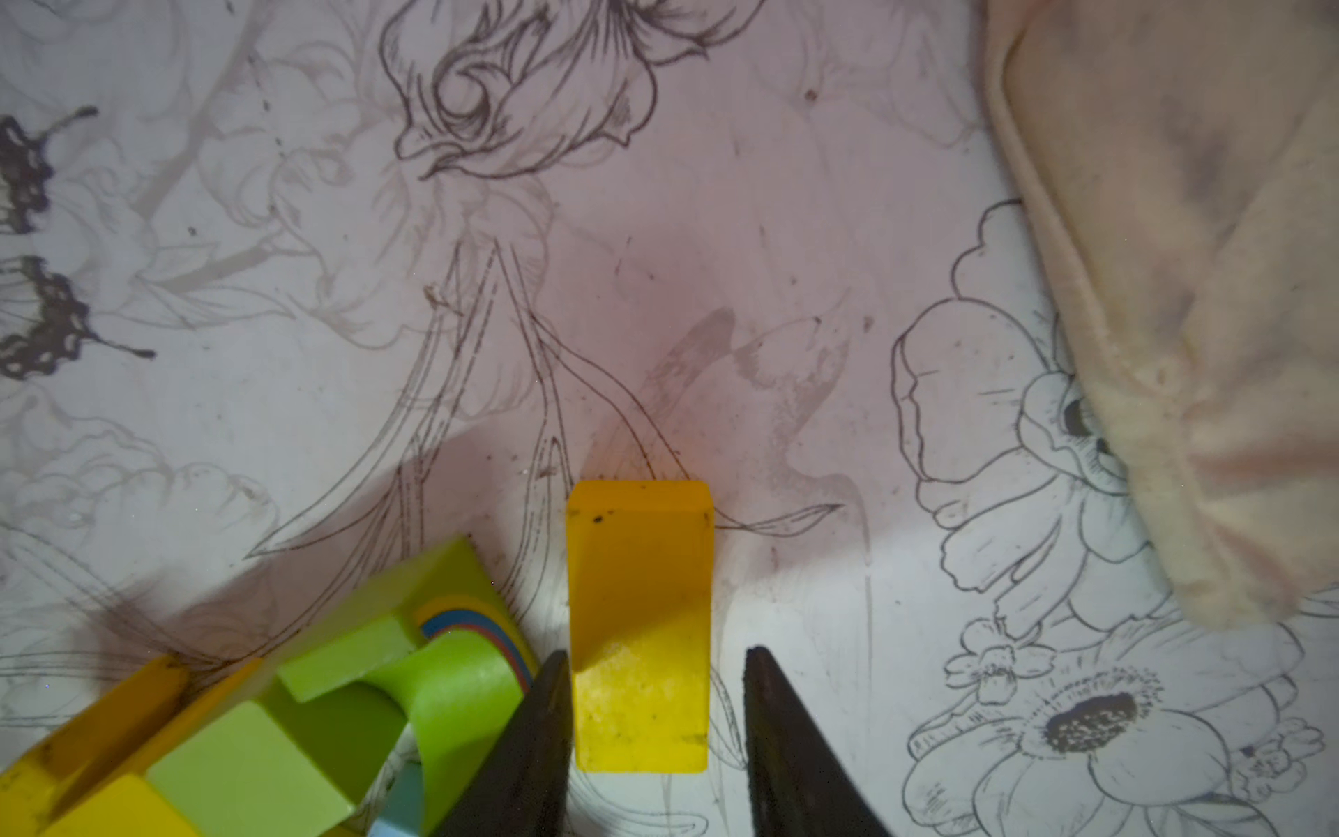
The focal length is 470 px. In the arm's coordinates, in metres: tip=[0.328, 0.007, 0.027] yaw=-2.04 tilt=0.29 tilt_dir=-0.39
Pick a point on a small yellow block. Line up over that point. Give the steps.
Small yellow block: pixel (638, 580)
Spot straight below the gripper: (659, 677)
Gap right in the image ≈ -0.005 m
Gap up in the image ≈ 0.020 m
Image right, in the arm's axes = (cos(yaw), sin(yaw)) = (cos(-2.04), sin(-2.04)) = (-0.452, -0.892)
Image up, in the arm's axes = (-sin(yaw), cos(yaw)) = (0.892, -0.452)
Move = gap right × image right + gap up × image up = -0.005 × (-0.452, -0.892) + 0.020 × (0.892, -0.452) = (0.020, -0.005) m
Target = tip + move = (0.328, 0.007) + (0.020, -0.005) = (0.348, 0.002) m
Distance to move = √(0.020² + (-0.005)²) = 0.021 m
Already lined up (within 0.02 m)? 0.021 ≥ 0.02, so no
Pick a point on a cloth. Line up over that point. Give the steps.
Cloth: pixel (1195, 289)
Spot straight below the gripper: (659, 677)
Gap right in the image ≈ 0.100 m
Gap up in the image ≈ 0.073 m
Image right, in the arm's axes = (cos(yaw), sin(yaw)) = (cos(-2.04), sin(-2.04)) = (-0.452, -0.892)
Image up, in the arm's axes = (-sin(yaw), cos(yaw)) = (0.892, -0.452)
Move = gap right × image right + gap up × image up = 0.100 × (-0.452, -0.892) + 0.073 × (0.892, -0.452) = (0.020, -0.122) m
Target = tip + move = (0.328, 0.007) + (0.020, -0.122) = (0.348, -0.115) m
Distance to move = √(0.020² + (-0.122)²) = 0.124 m
Already lined up (within 0.02 m)? 0.124 ≥ 0.02, so no
